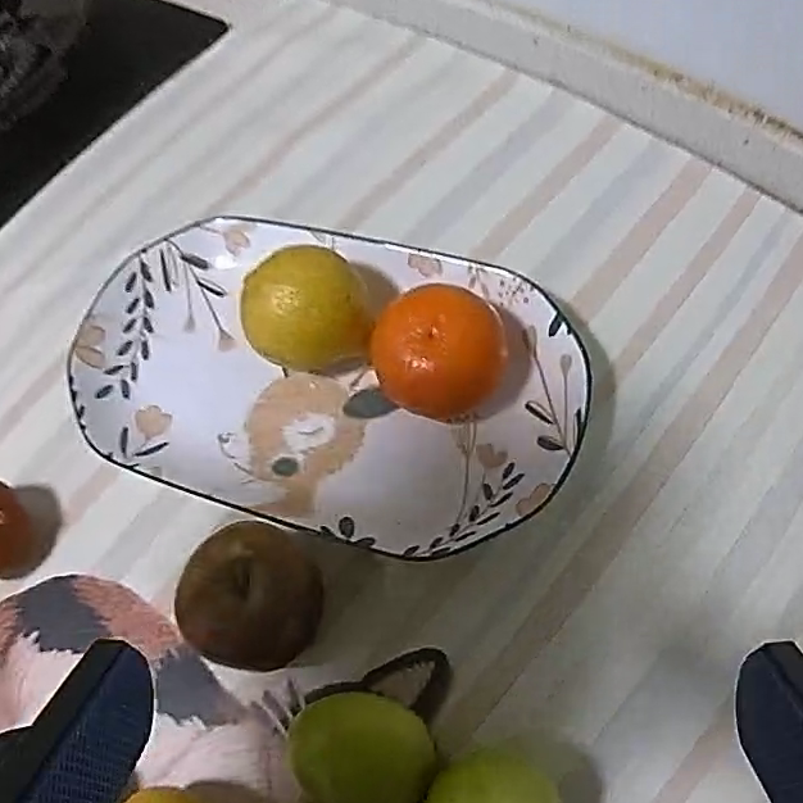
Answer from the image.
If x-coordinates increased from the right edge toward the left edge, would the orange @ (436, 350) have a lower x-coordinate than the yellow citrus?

yes

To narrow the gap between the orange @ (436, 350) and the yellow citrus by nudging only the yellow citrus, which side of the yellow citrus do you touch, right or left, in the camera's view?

left

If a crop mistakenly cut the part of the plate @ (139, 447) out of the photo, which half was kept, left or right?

right

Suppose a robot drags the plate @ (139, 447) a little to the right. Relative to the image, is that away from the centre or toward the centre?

toward the centre

